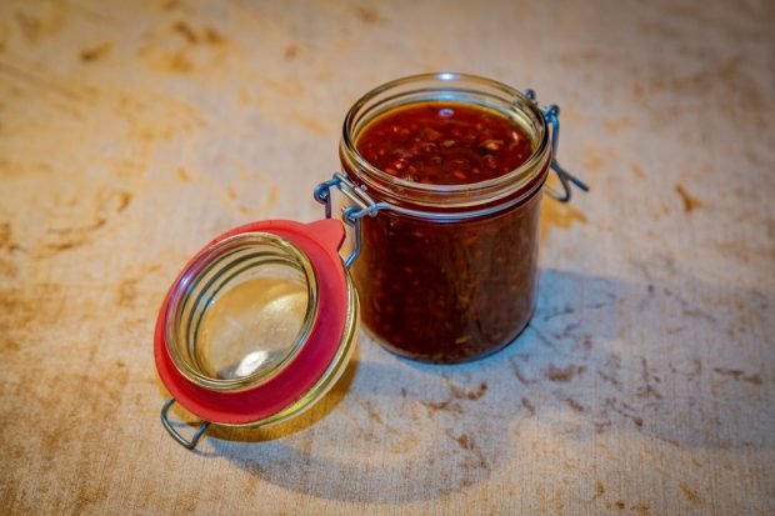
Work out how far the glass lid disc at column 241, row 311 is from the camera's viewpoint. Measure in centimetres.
I'd estimate 48.5 centimetres.
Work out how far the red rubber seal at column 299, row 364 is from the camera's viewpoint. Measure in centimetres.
I'd estimate 43.8 centimetres.
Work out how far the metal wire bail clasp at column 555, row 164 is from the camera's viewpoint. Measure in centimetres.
I'd estimate 50.6 centimetres.
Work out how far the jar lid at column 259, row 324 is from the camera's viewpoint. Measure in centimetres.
I'd estimate 47.8 centimetres.
